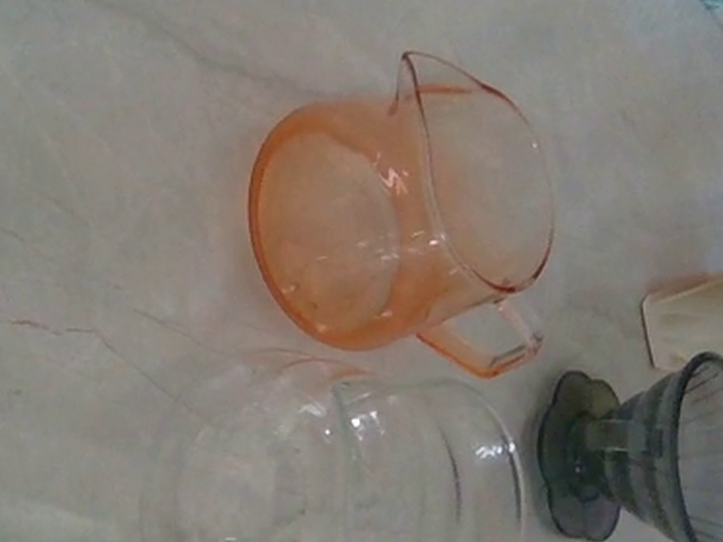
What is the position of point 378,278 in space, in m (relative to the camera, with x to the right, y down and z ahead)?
(0.007, 0.004, 0.348)

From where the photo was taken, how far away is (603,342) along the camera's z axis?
487 mm

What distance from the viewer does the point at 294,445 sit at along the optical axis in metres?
0.300

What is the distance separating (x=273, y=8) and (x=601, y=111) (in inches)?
11.09

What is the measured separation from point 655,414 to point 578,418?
58mm

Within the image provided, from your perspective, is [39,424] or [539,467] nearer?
[39,424]

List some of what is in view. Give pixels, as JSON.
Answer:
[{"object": "orange glass pitcher", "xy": [403, 232]}]

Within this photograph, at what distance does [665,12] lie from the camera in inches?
24.80

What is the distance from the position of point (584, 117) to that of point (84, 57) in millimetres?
346

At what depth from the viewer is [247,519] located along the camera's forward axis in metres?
0.279

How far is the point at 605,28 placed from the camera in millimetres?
553

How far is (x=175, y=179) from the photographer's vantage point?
28.1 centimetres

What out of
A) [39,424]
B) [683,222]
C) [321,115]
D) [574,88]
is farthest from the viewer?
[683,222]

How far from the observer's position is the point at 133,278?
262mm

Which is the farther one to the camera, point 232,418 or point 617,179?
point 617,179

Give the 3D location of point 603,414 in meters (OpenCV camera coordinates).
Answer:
(0.129, 0.078, 0.416)

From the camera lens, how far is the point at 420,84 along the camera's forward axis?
0.262 metres

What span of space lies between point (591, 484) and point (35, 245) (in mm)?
311
